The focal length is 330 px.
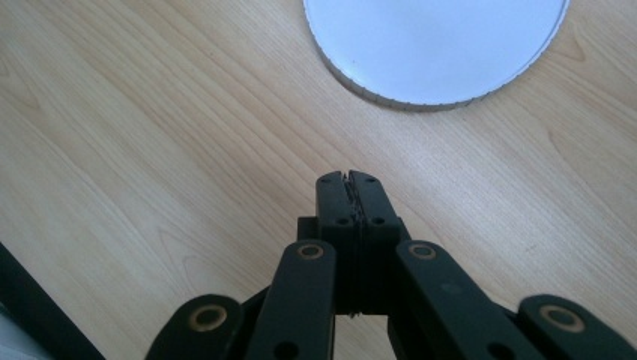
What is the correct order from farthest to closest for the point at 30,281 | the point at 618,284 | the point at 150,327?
1. the point at 30,281
2. the point at 150,327
3. the point at 618,284

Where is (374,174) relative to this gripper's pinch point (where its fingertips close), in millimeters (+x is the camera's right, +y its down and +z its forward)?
(30, -10, 111)

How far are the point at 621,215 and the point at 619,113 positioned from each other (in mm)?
65

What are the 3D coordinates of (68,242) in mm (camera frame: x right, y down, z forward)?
(-193, 49, 250)

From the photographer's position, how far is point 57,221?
25.2 cm

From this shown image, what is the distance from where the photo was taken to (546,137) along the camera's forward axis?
0.211m

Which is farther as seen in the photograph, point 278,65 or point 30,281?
point 30,281

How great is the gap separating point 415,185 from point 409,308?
162mm

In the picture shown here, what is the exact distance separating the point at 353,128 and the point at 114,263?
0.671 feet

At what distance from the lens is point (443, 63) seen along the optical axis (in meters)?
0.210

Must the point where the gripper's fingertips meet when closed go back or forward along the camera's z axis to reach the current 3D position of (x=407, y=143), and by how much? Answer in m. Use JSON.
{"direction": "forward", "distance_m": 0.109}

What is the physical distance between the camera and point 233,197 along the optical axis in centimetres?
23.5

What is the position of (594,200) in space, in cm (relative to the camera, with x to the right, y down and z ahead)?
(17.6, 1.3, 20.6)

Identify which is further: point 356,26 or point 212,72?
point 212,72

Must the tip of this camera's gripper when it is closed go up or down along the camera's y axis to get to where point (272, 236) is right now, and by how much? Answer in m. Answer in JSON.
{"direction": "down", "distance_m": 0.033}

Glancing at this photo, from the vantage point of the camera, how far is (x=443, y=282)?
6.1 cm

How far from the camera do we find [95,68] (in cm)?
25.1

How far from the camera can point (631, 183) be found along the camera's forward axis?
204mm

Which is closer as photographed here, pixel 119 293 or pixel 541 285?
pixel 541 285

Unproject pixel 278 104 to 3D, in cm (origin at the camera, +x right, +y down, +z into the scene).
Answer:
(-2.8, -5.4, 23.3)

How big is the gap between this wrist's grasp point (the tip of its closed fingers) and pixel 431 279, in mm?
54

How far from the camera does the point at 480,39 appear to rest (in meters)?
0.208

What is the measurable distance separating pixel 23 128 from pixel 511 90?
36.5 cm

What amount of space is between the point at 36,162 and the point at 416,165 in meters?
0.291

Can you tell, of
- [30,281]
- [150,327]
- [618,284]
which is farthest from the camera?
[30,281]

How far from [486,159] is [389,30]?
0.350 ft

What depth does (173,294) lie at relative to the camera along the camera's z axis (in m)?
0.238
